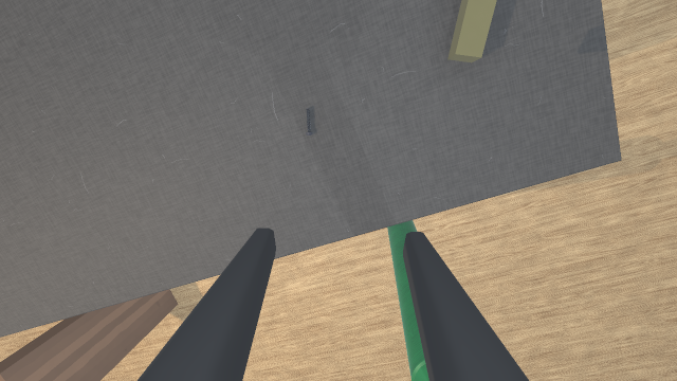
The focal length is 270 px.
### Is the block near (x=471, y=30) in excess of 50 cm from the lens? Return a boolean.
False

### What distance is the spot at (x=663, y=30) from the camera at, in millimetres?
Roughly 926 mm

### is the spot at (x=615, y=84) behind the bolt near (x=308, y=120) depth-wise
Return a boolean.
True

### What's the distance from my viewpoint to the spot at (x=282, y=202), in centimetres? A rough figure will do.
Roughly 36 cm

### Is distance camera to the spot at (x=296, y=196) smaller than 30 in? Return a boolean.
True

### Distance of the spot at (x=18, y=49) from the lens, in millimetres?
Roughly 349 mm

